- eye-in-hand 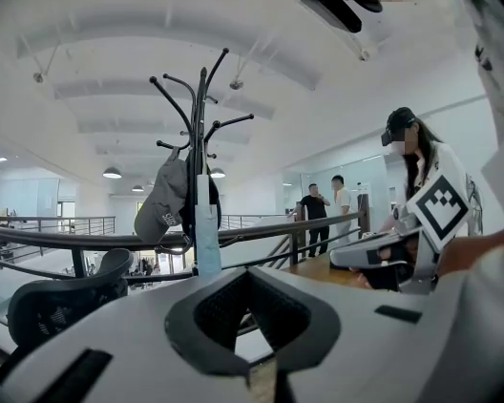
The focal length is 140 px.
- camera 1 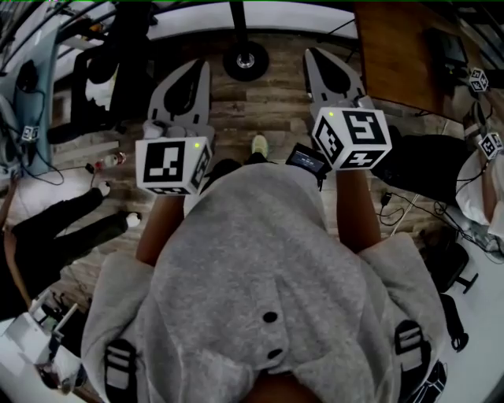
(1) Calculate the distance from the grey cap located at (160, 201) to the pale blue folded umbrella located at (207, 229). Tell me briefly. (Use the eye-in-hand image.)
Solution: Roughly 0.15 metres in a straight line.
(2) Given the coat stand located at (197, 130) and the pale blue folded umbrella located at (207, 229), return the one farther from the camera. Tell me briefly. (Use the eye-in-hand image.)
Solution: The coat stand is farther.
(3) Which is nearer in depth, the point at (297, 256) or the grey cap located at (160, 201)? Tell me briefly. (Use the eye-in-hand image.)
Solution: The grey cap located at (160, 201) is in front.
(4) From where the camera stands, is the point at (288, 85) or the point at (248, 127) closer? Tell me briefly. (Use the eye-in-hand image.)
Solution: The nearer one is the point at (288, 85).
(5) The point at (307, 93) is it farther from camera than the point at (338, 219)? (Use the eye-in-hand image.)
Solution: yes
